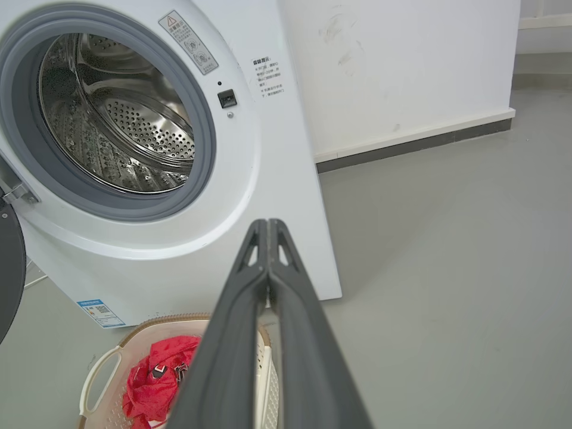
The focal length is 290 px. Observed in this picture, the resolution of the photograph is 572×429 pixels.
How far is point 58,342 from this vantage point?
780mm

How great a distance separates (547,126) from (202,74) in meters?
1.148

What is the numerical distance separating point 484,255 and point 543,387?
27.9 centimetres

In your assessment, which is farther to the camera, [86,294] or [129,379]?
[86,294]

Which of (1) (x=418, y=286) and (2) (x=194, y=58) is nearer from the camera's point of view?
(2) (x=194, y=58)

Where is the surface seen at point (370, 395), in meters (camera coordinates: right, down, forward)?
(0.139, 0.302, 0.503)

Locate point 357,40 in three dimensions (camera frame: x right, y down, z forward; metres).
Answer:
(0.205, -0.506, 0.875)

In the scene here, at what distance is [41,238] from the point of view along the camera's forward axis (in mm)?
538

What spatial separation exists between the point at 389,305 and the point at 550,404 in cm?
27.6

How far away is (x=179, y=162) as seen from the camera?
0.839m

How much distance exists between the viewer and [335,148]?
1.085 meters

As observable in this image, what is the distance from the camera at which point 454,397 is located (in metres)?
0.487

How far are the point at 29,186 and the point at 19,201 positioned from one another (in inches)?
1.45

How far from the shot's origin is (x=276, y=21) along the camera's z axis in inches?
13.21

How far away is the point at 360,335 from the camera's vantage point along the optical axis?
0.605 meters

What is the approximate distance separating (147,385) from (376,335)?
0.435 m

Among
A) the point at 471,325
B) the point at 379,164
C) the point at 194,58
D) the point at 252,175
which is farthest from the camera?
the point at 379,164

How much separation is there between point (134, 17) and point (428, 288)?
2.297 feet

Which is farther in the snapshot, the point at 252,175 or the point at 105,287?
the point at 105,287

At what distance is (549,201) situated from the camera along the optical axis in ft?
2.481

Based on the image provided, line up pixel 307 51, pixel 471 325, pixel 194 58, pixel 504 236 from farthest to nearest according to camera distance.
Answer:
pixel 307 51 > pixel 504 236 > pixel 471 325 > pixel 194 58

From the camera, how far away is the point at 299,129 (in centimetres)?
41.4

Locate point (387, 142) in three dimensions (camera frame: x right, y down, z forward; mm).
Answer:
(350, -253, 1063)
